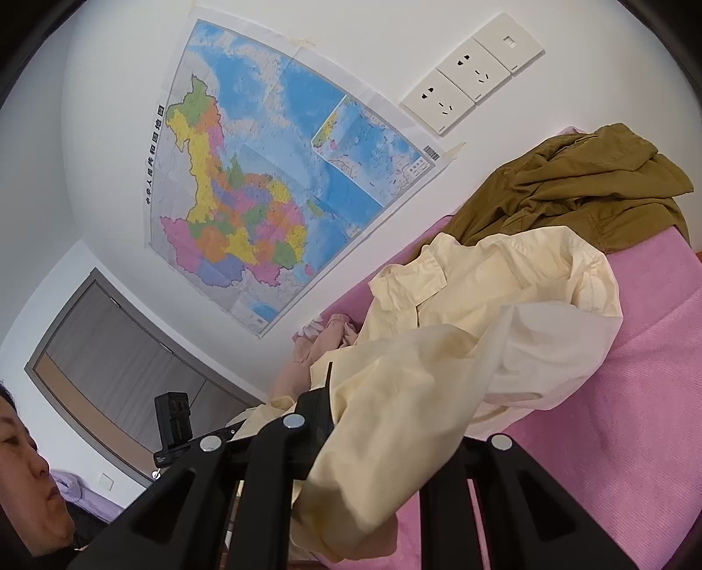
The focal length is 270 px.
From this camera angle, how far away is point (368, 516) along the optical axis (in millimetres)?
55

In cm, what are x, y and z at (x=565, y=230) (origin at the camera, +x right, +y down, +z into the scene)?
(22.2, -7.1, 21.3)

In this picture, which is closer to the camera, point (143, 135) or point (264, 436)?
point (264, 436)

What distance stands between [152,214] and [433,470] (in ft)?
3.399

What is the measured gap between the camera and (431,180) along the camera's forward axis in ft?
1.457

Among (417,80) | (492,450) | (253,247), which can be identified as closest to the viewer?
(492,450)

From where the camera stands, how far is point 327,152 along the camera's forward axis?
464 mm

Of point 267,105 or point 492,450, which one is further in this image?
point 267,105

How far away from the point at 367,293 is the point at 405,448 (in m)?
0.617

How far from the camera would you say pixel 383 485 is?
59 mm

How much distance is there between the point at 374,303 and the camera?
509 millimetres

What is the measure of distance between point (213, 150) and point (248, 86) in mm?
186

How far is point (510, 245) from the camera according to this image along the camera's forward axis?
27.8cm

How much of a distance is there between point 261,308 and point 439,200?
680mm

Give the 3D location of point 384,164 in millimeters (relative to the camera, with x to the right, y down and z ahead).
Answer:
(60, -243, 451)

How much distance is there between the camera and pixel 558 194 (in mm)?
234

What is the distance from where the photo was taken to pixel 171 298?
1.124 m
